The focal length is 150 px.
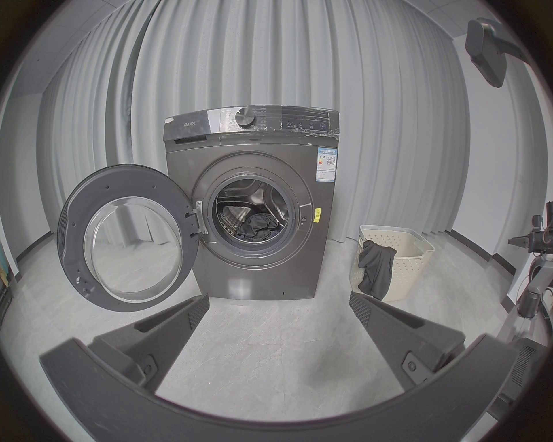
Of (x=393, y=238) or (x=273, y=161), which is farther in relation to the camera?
(x=393, y=238)

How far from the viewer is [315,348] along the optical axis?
19.08 inches

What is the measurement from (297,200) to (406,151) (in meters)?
1.238

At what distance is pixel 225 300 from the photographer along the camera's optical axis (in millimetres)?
706

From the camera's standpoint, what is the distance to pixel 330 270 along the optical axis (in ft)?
3.072

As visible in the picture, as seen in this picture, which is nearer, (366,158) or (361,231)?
(361,231)

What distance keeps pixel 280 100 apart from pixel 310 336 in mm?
1346

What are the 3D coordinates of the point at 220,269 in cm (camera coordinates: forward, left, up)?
(61.6, 24.5, -21.7)

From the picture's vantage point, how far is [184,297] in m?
0.680

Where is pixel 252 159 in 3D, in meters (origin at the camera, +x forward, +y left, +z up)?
(0.454, 0.078, 0.194)

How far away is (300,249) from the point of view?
0.583m

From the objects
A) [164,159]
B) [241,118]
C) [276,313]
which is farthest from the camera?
[164,159]

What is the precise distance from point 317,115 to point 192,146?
407 millimetres

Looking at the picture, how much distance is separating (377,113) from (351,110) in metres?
0.211

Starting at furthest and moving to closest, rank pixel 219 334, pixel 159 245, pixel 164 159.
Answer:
pixel 159 245
pixel 164 159
pixel 219 334

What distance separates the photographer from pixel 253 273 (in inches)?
24.60

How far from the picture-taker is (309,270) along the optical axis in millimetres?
627

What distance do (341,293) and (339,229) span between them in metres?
0.586

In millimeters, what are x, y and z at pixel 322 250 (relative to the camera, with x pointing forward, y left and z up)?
(590, -188, -126)

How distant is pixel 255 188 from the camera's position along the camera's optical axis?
0.758 metres

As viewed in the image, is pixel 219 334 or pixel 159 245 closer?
pixel 219 334

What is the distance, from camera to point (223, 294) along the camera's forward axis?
685 mm
